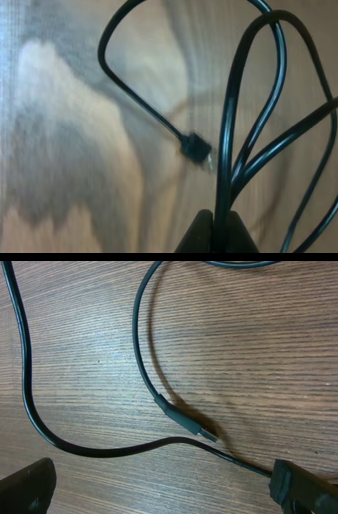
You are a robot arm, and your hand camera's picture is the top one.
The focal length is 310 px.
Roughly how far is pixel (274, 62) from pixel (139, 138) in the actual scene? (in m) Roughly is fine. approx 0.11 meters
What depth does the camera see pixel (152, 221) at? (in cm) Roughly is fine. It's roughly 20 centimeters from the lens.
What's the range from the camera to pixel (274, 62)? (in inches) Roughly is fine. It's 8 inches away.
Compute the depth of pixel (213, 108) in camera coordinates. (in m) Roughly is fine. About 0.20 meters from the camera.
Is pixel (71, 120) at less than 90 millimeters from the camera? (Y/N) N
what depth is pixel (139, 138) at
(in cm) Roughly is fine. About 20 centimeters.
